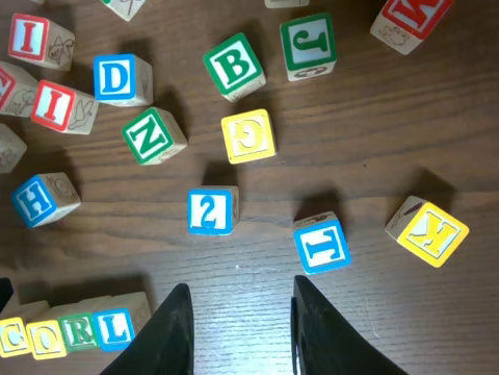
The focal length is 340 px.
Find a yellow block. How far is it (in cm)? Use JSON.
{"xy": [45, 342], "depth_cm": 25.4}
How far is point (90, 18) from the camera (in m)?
0.26
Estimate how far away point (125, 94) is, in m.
0.23
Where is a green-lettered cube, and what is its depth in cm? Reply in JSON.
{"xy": [306, 32], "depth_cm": 20.2}
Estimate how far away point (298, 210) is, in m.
0.24
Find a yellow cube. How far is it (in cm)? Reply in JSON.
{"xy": [246, 126], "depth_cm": 21.3}
